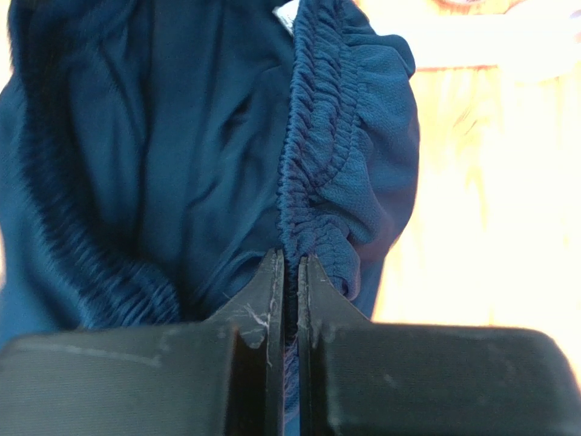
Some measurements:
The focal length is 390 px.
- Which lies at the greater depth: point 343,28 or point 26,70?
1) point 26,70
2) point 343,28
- 1)
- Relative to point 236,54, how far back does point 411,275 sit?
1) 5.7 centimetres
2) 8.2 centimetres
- 1)
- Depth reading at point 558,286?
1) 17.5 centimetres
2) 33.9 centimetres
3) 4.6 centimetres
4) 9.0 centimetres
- 2)
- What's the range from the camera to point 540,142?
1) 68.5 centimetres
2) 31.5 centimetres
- 2)
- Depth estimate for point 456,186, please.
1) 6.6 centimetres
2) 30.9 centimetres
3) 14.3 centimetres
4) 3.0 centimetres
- 2)
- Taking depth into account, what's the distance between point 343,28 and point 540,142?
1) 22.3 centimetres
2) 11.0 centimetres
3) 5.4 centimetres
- 1)
